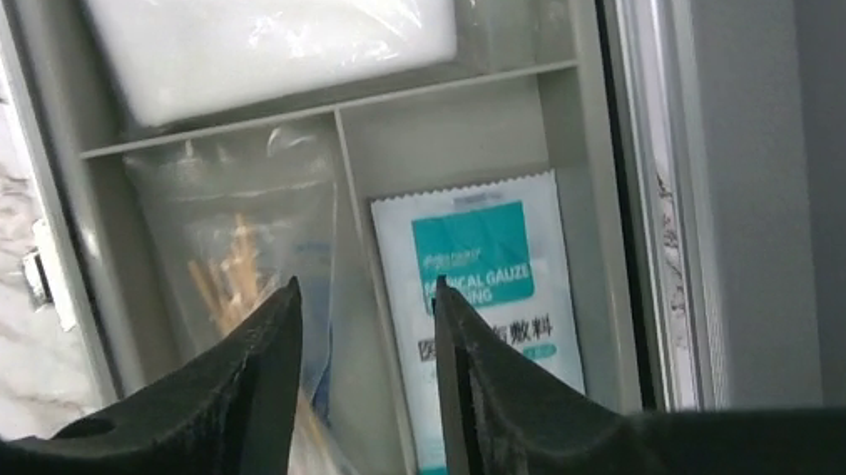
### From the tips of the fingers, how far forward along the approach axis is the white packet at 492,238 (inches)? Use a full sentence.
The axial distance from the jaws to the white packet at 492,238 is 2.0 in.

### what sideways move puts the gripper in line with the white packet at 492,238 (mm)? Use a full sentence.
For the fingers to line up with the white packet at 492,238, the hand should shift 38 mm to the right.

